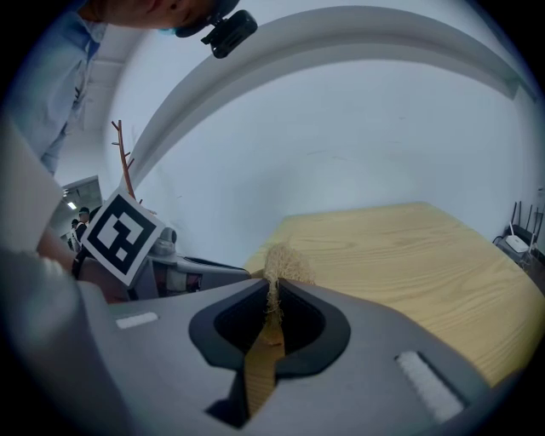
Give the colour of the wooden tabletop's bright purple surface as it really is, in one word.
Tan
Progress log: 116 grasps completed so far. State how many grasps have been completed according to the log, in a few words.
116 grasps
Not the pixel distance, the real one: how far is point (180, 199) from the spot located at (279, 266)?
Approximately 98.1cm
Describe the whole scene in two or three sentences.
A wide fisheye view looks past a grey gripper with black jaws toward a light wood tabletop against a pale wall. A person in a light blue shirt leans in on the left, near a black-and-white square marker. A white device with dark antennas sits at the far right.
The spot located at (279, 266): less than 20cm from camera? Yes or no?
Yes
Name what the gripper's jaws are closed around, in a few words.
A tan, bristly, fibrous object
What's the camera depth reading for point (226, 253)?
Approximately 82.4cm
